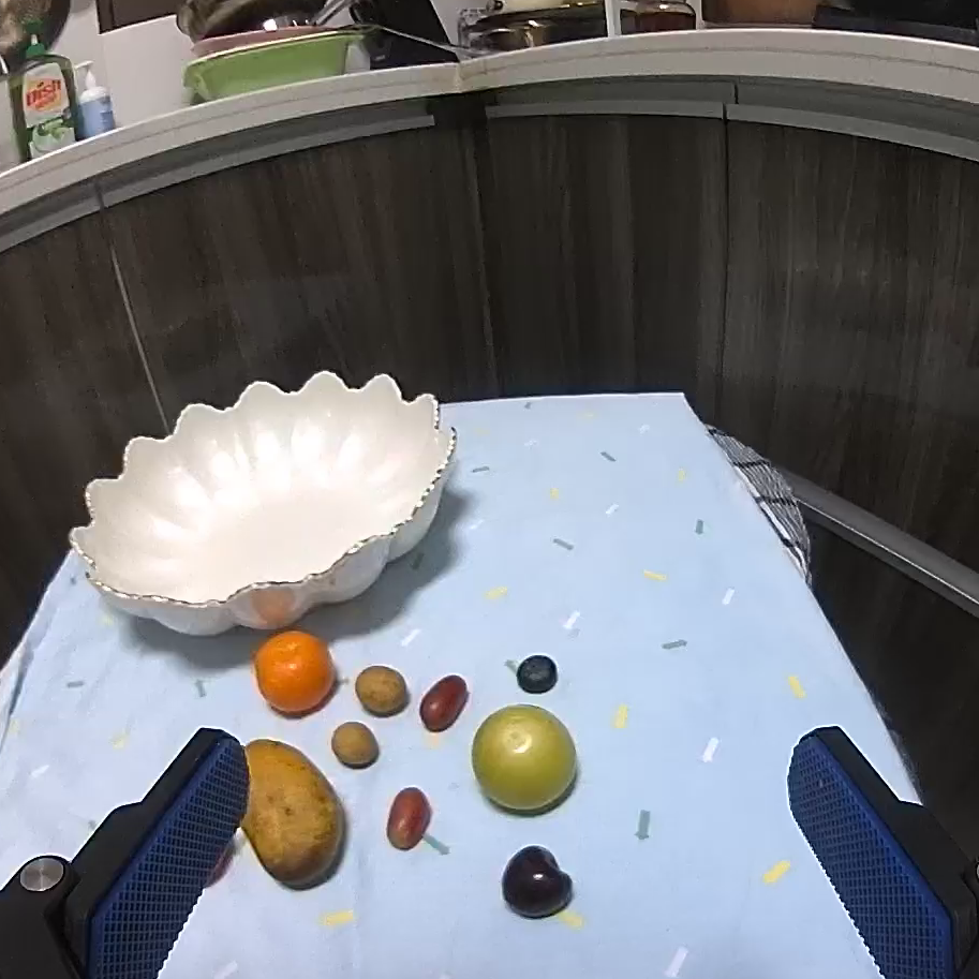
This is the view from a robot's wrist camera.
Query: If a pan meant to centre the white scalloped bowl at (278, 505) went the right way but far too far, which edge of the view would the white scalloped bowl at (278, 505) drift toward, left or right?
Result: right
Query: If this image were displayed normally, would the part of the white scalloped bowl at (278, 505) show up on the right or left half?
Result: left
